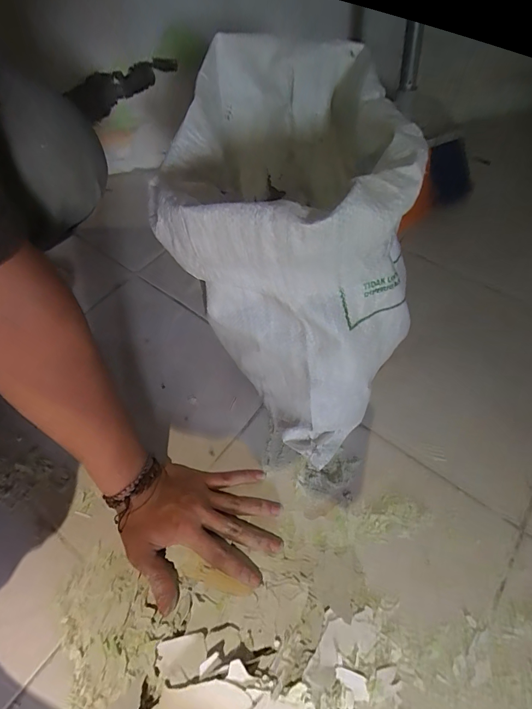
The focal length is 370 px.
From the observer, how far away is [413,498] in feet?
1.324

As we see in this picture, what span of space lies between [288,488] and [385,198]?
12.33 inches

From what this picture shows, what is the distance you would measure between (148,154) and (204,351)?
45.1 cm

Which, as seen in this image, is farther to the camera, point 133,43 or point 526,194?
point 526,194

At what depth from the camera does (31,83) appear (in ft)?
0.945

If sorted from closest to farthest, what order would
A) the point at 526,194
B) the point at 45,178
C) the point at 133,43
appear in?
the point at 45,178, the point at 133,43, the point at 526,194

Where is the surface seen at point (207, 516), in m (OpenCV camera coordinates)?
(-0.058, 0.162, 0.367)

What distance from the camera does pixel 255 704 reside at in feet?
0.939

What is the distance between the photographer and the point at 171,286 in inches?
22.96

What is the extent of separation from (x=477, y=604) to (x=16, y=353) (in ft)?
1.513

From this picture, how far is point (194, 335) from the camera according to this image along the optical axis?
20.87 inches

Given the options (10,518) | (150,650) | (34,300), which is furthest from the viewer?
(10,518)

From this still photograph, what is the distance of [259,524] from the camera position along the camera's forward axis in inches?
15.47

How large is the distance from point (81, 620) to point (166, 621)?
0.306 feet

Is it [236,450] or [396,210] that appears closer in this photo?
[396,210]

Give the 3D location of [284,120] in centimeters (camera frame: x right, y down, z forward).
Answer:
(1.8, -22.4, 35.2)

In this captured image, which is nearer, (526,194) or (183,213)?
(183,213)

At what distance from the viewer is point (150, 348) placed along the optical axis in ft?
1.711

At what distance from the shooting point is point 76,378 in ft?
0.935

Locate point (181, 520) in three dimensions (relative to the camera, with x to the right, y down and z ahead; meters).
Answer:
(-0.083, 0.162, 0.359)

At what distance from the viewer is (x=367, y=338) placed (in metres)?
0.323

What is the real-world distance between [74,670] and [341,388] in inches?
13.93

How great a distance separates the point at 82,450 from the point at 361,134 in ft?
1.250
